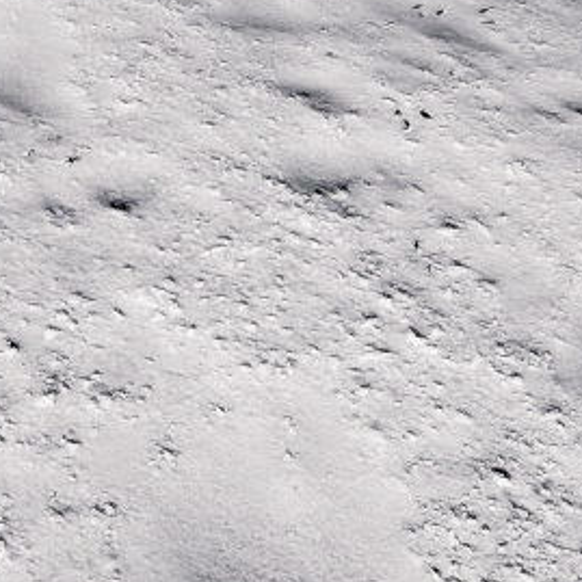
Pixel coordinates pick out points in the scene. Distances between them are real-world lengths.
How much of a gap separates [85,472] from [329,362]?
147cm

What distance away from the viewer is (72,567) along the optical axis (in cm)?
255

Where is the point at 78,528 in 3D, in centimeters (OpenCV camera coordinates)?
(-88, 99, 268)

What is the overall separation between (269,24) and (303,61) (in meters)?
0.62

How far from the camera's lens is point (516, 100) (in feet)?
21.2

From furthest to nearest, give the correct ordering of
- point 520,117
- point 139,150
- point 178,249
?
point 520,117 → point 139,150 → point 178,249

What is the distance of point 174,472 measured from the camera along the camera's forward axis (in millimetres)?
3021

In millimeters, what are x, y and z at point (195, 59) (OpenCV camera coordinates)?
(-789, -1754, 5756)

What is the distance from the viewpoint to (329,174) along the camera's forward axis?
16.6 ft

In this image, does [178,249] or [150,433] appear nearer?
[150,433]

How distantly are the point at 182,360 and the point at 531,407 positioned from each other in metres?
1.85

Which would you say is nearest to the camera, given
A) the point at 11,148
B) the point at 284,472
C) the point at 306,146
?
the point at 284,472

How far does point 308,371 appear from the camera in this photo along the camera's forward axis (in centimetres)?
370

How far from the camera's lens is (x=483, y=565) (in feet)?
10.3

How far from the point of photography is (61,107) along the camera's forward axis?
4871mm

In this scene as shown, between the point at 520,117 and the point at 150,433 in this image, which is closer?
the point at 150,433

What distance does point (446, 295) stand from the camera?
174 inches

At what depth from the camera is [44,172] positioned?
433 cm

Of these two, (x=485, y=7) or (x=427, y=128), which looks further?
(x=485, y=7)

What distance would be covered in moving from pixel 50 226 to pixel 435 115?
10.7 feet

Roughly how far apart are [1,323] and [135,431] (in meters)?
0.94

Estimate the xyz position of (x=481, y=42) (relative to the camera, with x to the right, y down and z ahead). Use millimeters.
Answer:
(1583, -2118, 7172)

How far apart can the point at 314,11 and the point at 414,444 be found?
4637 mm
